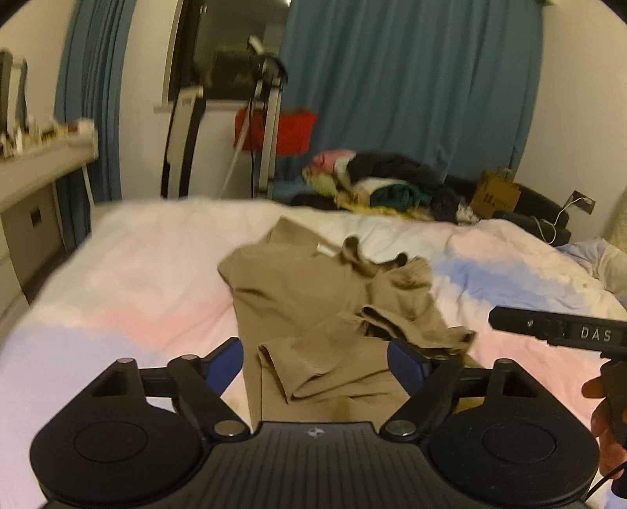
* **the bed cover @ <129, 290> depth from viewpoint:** 35 cm
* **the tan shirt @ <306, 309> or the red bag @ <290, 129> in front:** the tan shirt
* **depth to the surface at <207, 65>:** 135 cm
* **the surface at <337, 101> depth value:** 141 cm
